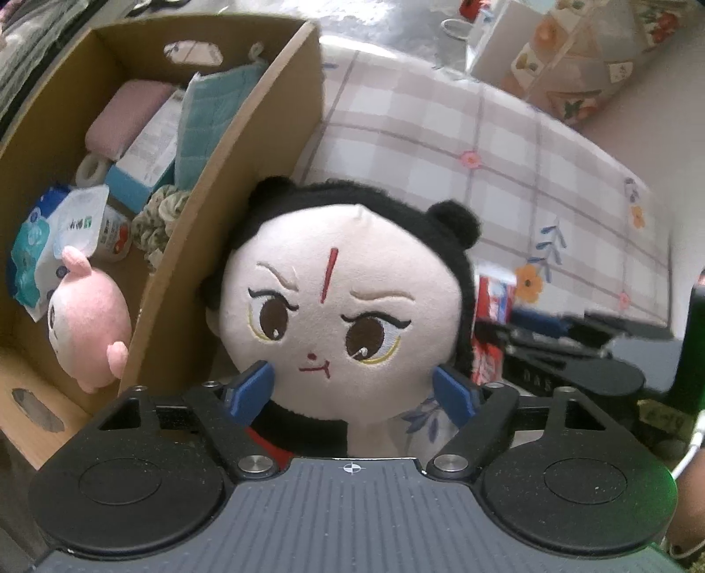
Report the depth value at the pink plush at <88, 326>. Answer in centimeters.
Approximately 17.8 cm.
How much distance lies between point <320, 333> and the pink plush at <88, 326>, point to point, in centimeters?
Roughly 17.7 cm.
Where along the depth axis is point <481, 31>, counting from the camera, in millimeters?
Roughly 669 mm from the viewpoint.
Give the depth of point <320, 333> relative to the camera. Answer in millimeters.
Its depth is about 146 mm.
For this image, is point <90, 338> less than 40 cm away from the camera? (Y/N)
Y
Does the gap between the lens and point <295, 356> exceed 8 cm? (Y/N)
Y
